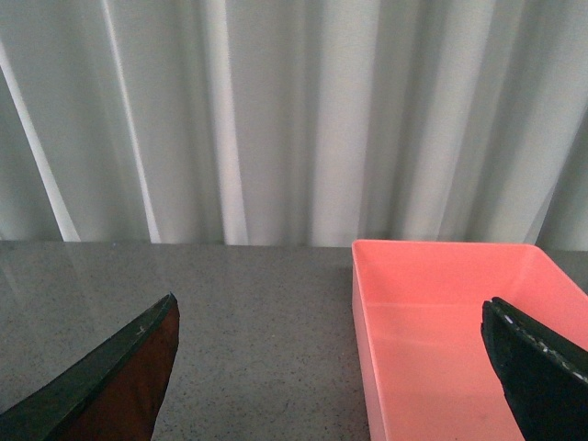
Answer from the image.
Looking through the camera, the orange bin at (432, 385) is about 0.398 meters away.
To line the gripper up with the orange bin, it should move 0.143 meters right and 0.282 meters down.
